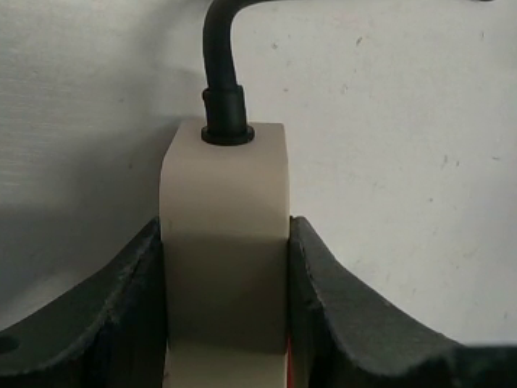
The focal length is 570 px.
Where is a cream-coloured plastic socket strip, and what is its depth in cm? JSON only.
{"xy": [222, 193], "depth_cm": 11.9}
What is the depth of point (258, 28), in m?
0.173
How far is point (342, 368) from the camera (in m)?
0.064
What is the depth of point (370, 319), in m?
0.084
